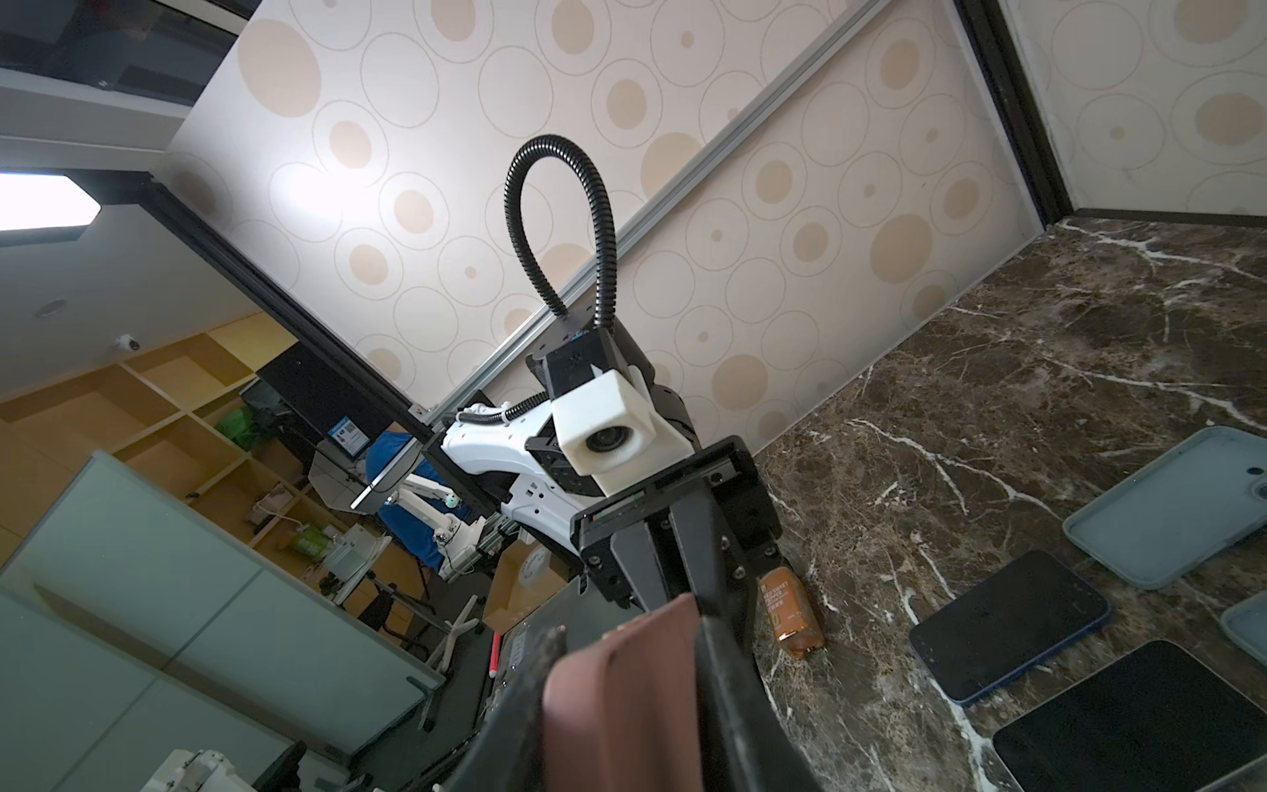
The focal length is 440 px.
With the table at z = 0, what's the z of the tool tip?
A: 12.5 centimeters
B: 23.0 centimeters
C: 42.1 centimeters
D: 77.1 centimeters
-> C: 42.1 centimeters
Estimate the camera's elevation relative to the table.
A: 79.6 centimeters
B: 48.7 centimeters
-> B: 48.7 centimeters
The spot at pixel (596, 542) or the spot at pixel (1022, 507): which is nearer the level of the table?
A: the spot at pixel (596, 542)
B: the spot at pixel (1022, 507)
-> B: the spot at pixel (1022, 507)
